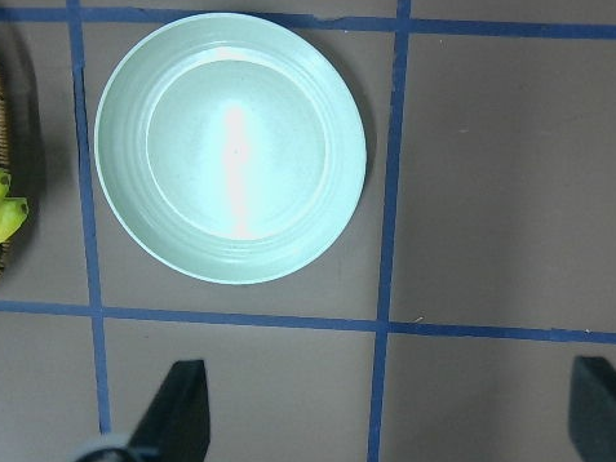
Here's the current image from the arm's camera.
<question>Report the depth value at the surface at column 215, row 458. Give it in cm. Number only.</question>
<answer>54.9</answer>
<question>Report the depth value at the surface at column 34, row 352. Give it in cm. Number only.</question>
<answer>53.4</answer>
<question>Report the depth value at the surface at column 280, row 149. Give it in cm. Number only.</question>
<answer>45.2</answer>
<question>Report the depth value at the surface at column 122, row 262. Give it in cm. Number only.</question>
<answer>50.0</answer>
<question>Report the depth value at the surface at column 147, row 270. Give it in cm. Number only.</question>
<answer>50.0</answer>
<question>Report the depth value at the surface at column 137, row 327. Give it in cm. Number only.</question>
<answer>51.6</answer>
